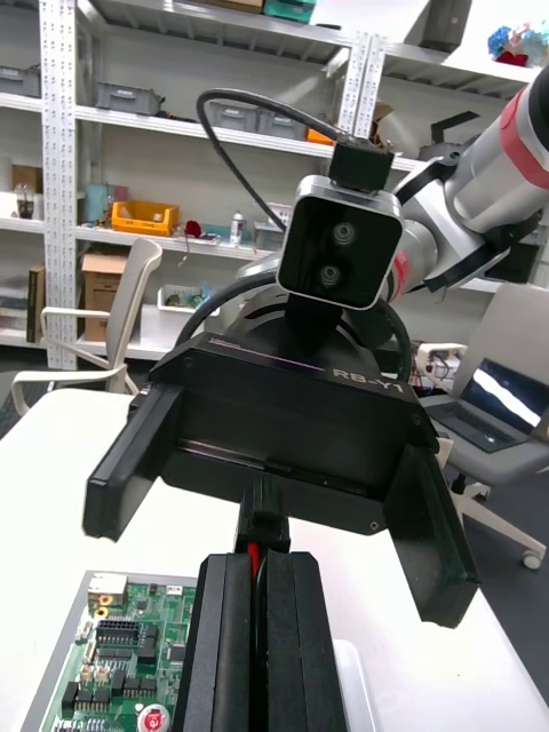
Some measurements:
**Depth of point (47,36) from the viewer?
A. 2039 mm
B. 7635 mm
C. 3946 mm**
A

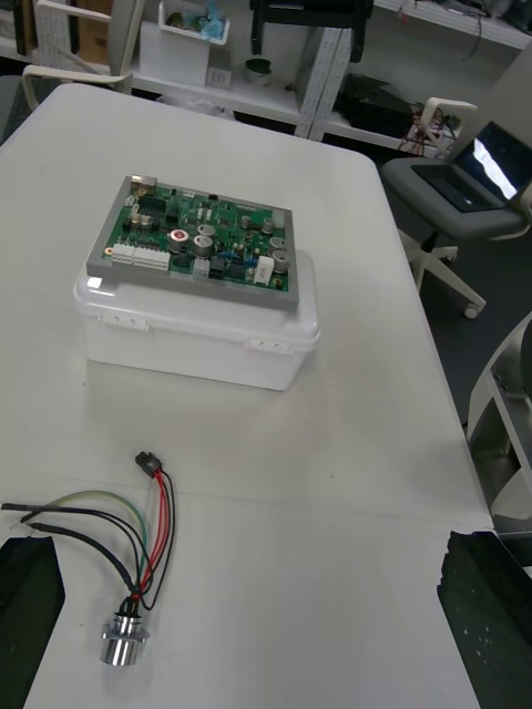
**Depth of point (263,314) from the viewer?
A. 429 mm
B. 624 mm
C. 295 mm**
A

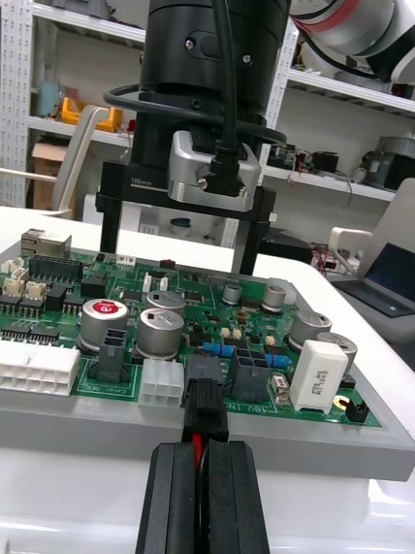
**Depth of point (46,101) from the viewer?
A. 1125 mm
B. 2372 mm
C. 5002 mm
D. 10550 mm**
B

